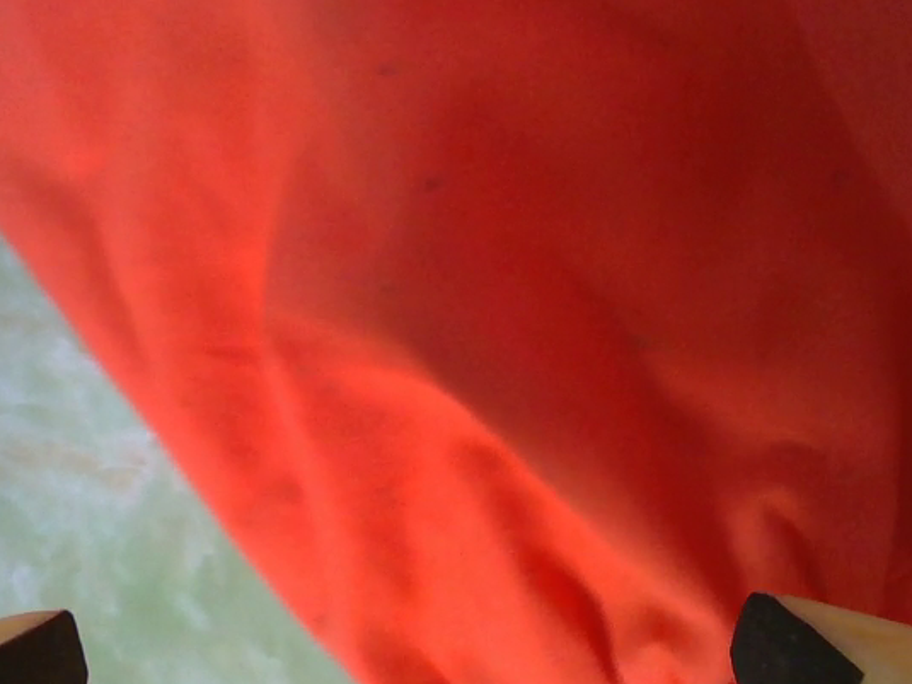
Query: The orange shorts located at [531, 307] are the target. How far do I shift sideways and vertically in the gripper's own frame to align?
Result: Right by 1.1 in, up by 1.0 in.
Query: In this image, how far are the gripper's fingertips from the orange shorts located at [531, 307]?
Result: 3.1 in.
